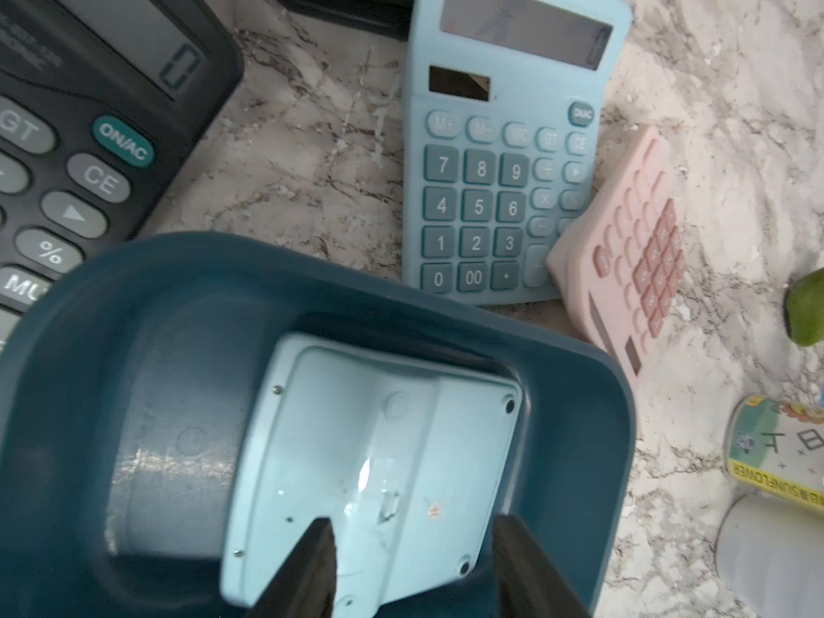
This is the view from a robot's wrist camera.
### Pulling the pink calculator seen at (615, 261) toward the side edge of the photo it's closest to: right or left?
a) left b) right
b)

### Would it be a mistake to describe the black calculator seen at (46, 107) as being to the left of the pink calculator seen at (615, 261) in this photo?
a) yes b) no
b)

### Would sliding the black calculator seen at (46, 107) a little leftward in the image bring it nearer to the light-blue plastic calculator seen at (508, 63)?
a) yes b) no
b)

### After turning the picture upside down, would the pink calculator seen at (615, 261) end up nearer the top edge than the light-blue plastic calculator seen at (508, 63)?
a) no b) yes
b)

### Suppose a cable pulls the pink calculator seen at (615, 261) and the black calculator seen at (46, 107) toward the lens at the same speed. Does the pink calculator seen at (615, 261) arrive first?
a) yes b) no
b)

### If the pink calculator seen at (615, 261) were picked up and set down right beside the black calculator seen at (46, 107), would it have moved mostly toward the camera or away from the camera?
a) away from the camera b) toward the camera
b)

